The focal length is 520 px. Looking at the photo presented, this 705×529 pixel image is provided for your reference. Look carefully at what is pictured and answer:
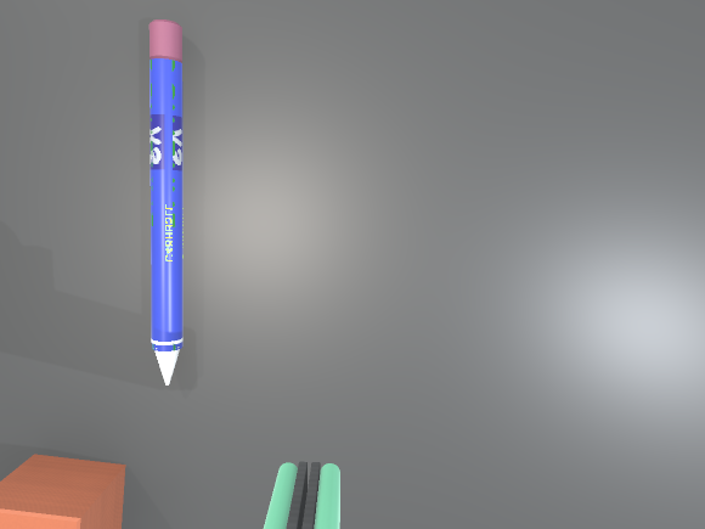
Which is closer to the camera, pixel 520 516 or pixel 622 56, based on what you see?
pixel 622 56

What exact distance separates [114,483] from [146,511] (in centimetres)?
2.2

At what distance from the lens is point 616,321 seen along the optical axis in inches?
8.05

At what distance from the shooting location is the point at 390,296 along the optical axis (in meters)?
0.203

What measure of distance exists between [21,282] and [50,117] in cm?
6.5

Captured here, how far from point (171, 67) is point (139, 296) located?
8.7cm

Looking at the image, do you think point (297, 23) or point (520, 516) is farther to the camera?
point (520, 516)

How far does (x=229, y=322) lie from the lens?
203 millimetres

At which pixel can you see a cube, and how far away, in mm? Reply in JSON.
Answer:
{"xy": [51, 510], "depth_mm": 176}

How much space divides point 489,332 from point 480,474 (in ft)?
0.193

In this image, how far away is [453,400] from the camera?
0.208 metres

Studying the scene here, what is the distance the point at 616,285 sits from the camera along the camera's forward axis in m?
0.203

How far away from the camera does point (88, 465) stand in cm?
20.6

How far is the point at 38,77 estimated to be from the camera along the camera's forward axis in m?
0.191

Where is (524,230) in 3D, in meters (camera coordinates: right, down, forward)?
(0.065, -0.013, 0.200)

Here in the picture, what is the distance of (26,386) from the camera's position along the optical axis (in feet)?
0.675

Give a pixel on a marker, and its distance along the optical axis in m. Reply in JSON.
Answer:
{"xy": [165, 191], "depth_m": 0.186}

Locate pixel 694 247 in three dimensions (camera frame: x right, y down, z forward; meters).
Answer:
(0.130, -0.006, 0.201)
